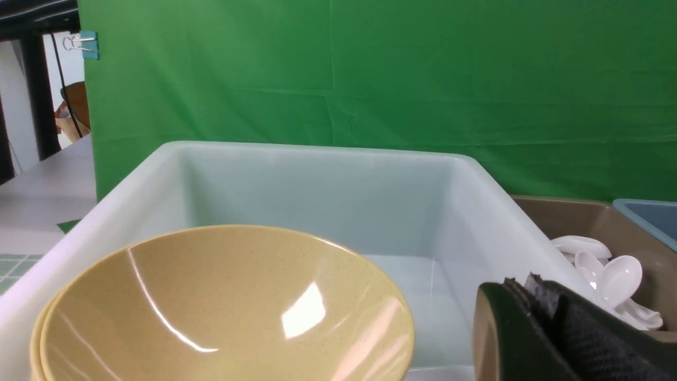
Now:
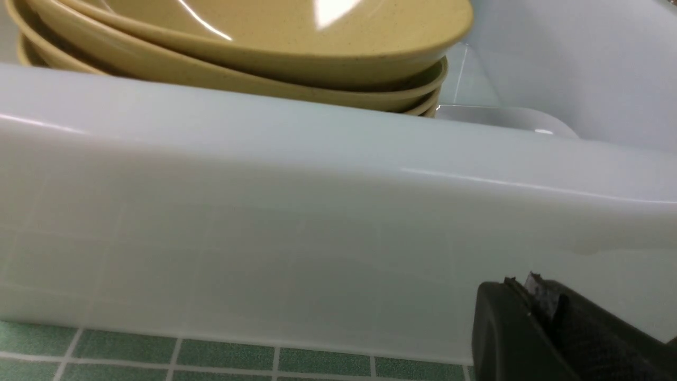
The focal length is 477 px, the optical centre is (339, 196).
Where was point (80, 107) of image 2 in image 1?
out of view
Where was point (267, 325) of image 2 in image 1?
out of view
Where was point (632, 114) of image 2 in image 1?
out of view
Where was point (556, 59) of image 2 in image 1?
hidden
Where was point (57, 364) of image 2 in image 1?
out of view
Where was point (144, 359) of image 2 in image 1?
out of view
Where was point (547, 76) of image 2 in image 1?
hidden
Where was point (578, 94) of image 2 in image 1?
hidden
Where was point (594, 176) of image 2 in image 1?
out of view
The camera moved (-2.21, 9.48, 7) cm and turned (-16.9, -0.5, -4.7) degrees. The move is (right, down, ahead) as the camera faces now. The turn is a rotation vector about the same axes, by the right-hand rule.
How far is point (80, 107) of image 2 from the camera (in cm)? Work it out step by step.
Same point in image 1: out of view, so can't triangulate
Depth by eye: about 12.1 cm
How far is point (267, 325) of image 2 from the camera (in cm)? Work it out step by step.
Same point in image 1: out of view, so can't triangulate
Depth by eye: about 20.5 cm
